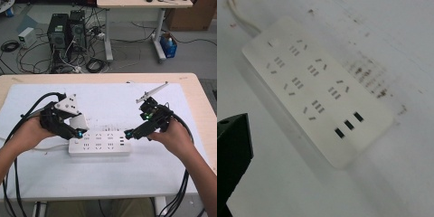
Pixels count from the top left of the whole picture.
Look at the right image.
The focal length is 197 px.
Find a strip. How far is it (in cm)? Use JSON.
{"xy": [316, 88], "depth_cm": 23.8}
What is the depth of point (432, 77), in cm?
25.0
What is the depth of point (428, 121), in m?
0.232
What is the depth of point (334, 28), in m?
0.299
